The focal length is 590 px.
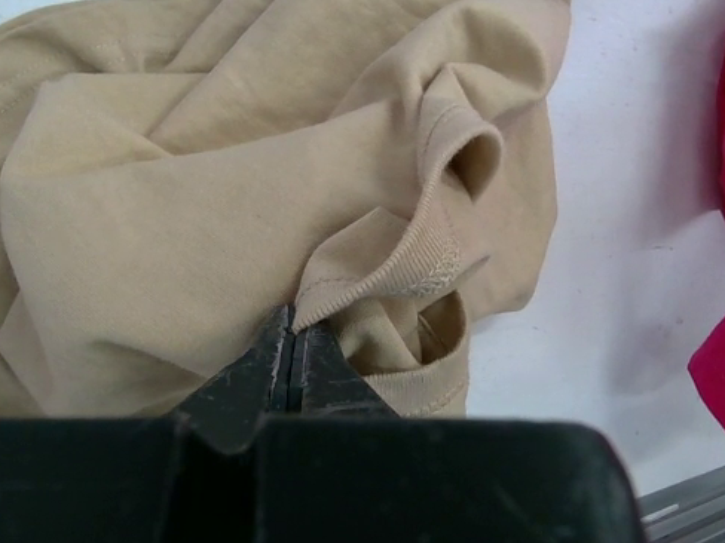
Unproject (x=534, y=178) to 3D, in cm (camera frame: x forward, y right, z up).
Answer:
(27.3, 7.9, 4.3)

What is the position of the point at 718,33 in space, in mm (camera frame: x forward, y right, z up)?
(424, 252, 170)

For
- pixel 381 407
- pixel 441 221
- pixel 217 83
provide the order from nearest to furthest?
pixel 381 407 < pixel 441 221 < pixel 217 83

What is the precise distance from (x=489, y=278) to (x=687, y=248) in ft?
0.701

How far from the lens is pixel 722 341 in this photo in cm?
31.9

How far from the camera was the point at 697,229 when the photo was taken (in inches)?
16.13

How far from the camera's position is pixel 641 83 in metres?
0.381

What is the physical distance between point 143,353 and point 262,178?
0.061 meters

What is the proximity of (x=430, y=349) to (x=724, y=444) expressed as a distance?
14.15 inches

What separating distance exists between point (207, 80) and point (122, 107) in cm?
3.2

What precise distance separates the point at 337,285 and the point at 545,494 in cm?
10.4

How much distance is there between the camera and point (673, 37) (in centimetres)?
39.8

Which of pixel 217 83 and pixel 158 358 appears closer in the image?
pixel 158 358

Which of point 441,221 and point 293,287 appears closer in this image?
point 441,221

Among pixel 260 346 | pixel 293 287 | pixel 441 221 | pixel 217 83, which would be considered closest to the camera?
pixel 260 346

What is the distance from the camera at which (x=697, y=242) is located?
0.410 metres

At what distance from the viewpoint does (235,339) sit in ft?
0.523

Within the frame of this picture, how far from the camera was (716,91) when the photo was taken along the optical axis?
42.2 cm

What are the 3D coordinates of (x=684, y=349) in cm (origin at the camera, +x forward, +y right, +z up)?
(40.1, 21.3, -5.2)

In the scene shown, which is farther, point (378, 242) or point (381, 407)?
point (378, 242)

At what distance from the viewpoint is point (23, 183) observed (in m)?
0.165

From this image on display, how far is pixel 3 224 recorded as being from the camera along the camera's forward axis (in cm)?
16.2

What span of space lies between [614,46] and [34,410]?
1.221ft
